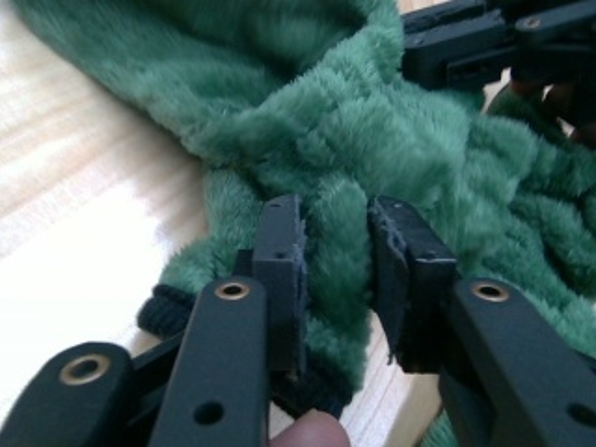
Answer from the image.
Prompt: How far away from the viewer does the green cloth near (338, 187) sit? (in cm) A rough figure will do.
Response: approximately 10 centimetres

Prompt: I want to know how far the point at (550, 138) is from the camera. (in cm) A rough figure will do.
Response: approximately 16 centimetres

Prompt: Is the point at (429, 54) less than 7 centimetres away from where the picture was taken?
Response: no

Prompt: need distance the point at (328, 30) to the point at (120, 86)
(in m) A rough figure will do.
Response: approximately 0.06 metres

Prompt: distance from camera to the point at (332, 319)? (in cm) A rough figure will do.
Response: approximately 9 centimetres

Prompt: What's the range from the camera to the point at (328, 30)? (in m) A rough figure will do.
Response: approximately 0.12 metres

